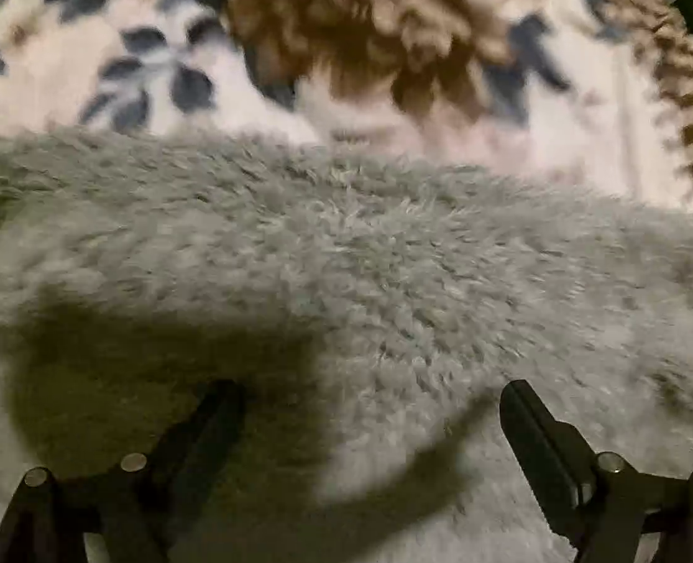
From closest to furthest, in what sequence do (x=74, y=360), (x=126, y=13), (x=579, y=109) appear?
(x=74, y=360) < (x=126, y=13) < (x=579, y=109)

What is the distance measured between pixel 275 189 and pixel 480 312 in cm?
8.0

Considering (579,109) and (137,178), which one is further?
(579,109)

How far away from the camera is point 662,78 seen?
0.18 meters

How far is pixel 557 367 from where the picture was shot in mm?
131

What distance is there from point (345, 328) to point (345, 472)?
0.05m

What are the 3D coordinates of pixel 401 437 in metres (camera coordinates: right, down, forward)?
(0.018, 0.053, 0.121)

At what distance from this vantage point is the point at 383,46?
0.14 metres

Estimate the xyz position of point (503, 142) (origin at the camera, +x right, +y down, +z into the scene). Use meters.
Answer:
(0.068, -0.060, 0.147)

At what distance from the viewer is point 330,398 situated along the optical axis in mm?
118

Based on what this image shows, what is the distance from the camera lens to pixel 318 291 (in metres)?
0.12

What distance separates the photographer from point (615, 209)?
0.14 meters

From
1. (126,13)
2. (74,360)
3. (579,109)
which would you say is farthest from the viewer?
(579,109)

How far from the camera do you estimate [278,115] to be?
0.433 feet

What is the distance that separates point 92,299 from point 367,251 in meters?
0.09

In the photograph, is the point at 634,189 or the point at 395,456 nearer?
the point at 395,456

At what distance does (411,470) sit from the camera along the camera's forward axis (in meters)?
0.12

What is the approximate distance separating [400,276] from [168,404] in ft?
0.28

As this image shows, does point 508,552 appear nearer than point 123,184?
No

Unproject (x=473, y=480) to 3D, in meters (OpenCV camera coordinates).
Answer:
(0.048, 0.077, 0.126)

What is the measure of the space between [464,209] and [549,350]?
0.212 ft

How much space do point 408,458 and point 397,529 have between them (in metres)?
0.03

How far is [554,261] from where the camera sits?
0.434 ft
